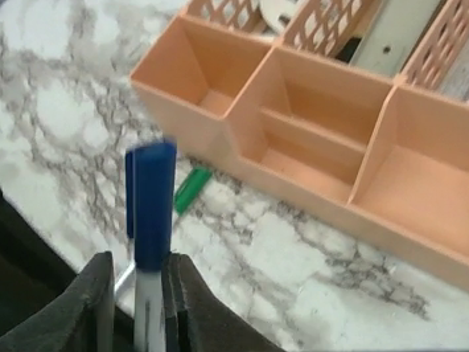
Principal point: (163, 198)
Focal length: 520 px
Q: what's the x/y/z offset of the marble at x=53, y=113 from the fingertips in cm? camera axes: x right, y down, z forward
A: [-9.9, -10.0, 34.9]
